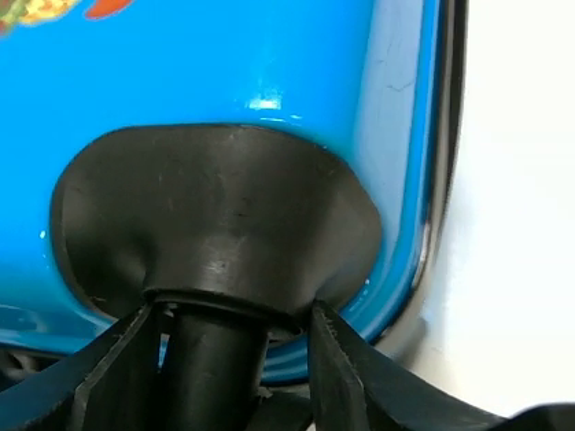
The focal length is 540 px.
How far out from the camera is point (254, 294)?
12.1cm

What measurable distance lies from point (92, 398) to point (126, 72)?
0.10 metres

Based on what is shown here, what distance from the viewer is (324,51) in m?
0.14

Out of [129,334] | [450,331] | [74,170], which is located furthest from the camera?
[450,331]

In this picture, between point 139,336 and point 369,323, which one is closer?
point 139,336

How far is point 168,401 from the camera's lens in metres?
0.12

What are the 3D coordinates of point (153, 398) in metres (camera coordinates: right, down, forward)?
(-0.032, 0.043, 0.123)

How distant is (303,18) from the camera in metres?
0.14

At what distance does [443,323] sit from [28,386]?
25.7 centimetres

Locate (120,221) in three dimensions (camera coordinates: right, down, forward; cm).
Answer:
(-4.3, 0.2, 13.8)

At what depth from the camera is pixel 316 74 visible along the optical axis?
135mm

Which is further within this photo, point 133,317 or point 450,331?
point 450,331

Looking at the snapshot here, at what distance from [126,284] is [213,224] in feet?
0.11

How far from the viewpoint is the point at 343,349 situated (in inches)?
4.16

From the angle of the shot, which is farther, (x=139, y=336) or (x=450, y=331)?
(x=450, y=331)

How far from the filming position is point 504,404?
27.8 centimetres

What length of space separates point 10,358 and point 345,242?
0.17 meters

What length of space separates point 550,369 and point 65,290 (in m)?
0.24

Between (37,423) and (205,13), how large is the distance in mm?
114

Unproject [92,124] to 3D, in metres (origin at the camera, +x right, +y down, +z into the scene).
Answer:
(-0.055, -0.026, 0.150)

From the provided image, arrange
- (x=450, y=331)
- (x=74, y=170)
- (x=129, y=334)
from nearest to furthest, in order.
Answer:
1. (x=129, y=334)
2. (x=74, y=170)
3. (x=450, y=331)

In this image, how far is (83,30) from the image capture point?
163 millimetres

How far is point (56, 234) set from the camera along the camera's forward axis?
0.15 m
